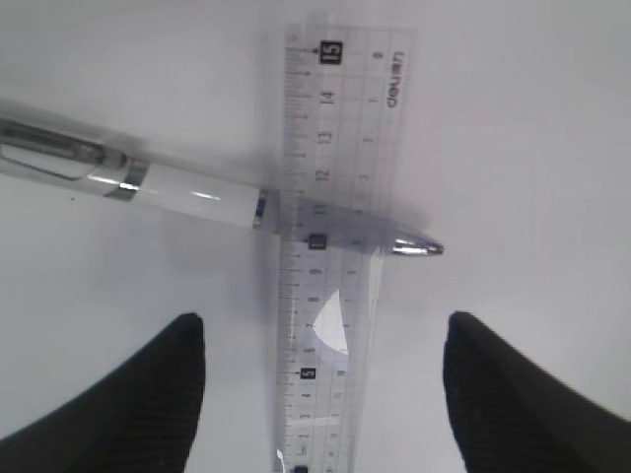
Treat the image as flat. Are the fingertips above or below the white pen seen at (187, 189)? Below
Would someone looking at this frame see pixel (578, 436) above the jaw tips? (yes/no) No
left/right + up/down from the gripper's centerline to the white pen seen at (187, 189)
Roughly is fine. Left: 4cm; up: 3cm
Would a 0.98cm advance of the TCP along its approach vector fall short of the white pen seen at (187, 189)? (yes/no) Yes
